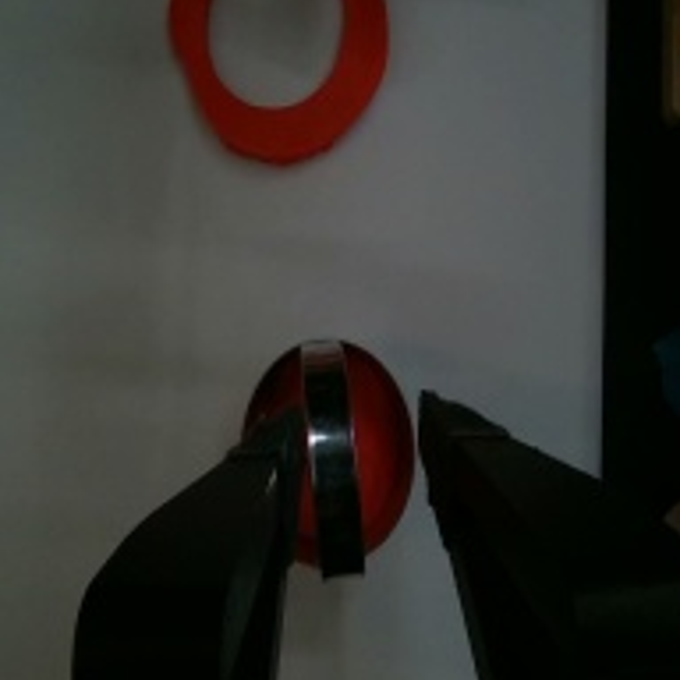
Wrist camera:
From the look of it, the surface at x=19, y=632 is 18 cm from the camera.
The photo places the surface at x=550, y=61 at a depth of 20 cm.
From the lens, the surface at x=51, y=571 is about 18 cm away.
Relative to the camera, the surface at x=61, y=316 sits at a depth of 19 cm.
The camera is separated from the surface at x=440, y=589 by 20 cm.
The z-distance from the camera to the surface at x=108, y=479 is 19 cm.
